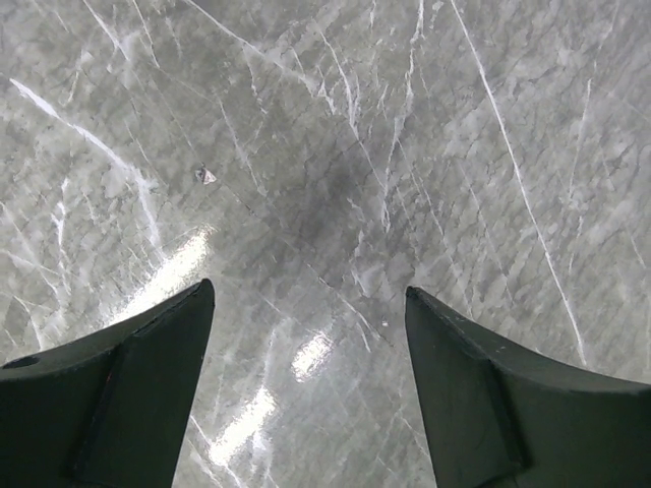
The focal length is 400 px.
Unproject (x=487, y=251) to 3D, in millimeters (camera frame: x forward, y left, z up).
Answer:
(299, -123, -4)

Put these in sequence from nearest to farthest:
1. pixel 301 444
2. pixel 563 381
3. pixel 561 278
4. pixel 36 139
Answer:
1. pixel 563 381
2. pixel 36 139
3. pixel 301 444
4. pixel 561 278

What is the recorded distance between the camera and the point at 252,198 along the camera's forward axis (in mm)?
267

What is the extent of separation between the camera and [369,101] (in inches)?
10.91

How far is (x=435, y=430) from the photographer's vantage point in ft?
0.365

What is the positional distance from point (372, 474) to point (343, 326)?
0.115 meters

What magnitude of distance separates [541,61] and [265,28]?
206mm

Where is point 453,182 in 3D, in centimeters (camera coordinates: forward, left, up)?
(29.1, -9.5, 4.7)

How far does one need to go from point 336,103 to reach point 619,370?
31.4 centimetres

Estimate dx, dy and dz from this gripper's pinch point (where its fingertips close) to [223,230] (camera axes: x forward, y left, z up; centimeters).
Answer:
(11.6, 6.1, 2.9)

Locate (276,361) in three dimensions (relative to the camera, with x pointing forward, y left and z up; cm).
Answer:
(27.6, 3.3, -8.0)

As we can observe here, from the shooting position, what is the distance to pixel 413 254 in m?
0.289

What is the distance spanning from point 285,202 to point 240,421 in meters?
0.154

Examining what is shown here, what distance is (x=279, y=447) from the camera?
28.0 centimetres

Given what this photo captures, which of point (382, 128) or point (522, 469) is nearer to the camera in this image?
point (522, 469)

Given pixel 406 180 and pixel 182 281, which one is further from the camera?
pixel 406 180

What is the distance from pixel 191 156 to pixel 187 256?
2.60 inches

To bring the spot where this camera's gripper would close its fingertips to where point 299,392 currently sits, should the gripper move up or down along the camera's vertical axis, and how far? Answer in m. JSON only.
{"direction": "down", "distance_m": 0.086}

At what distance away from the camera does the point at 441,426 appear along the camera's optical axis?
10.4 cm

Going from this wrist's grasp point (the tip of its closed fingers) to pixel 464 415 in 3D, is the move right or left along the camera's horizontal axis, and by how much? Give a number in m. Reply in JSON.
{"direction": "right", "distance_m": 0.037}

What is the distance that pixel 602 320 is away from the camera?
12.57 inches

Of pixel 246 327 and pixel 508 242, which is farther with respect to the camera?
pixel 508 242

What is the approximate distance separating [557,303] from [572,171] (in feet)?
0.341

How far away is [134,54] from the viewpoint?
0.250 m

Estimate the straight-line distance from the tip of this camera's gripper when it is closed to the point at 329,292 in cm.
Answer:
13.2

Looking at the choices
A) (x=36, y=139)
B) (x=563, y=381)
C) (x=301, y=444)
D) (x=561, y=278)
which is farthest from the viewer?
(x=561, y=278)

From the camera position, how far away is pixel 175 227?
26.0 cm
